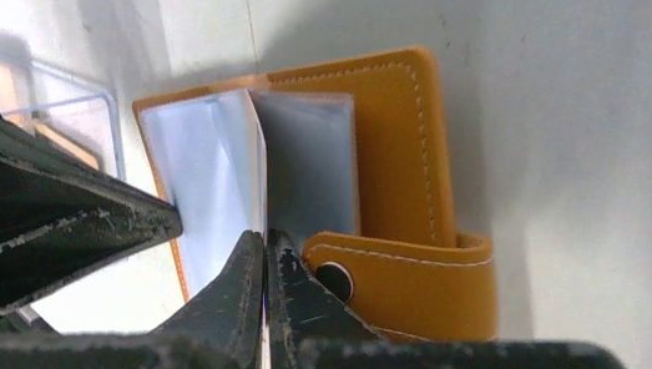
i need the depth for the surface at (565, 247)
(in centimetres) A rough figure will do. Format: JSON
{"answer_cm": 12}

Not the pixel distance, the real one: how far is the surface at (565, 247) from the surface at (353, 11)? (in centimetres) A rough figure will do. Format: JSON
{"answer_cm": 8}

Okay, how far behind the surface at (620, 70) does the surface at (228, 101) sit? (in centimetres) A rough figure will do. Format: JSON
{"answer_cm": 6}

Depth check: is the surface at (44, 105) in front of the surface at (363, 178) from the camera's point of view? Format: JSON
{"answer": false}

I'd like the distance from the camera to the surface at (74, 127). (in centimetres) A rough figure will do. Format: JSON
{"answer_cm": 29}

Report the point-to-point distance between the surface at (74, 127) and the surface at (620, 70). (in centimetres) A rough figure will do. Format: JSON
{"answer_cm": 27}

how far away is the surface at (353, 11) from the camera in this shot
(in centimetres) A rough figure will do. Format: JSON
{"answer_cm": 14}

